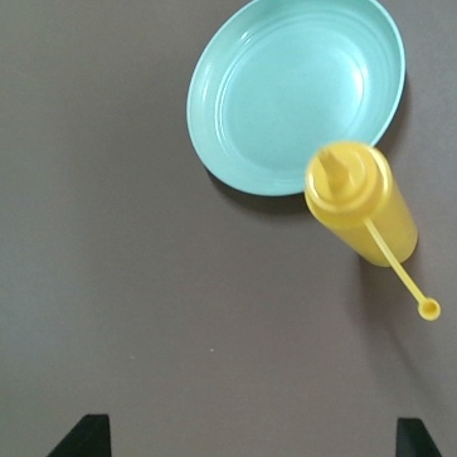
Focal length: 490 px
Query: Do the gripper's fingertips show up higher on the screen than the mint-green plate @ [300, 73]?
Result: Nope.
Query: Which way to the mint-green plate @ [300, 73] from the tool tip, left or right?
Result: Easy: right.
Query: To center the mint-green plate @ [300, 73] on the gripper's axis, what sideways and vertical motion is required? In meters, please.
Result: It's 0.023 meters to the right and 0.187 meters up.
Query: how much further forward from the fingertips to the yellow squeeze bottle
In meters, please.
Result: 0.085 meters.
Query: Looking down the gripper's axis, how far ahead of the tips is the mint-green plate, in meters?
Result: Close to 0.299 meters.
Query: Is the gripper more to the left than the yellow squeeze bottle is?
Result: yep
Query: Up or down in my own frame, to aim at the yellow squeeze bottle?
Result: Go up.
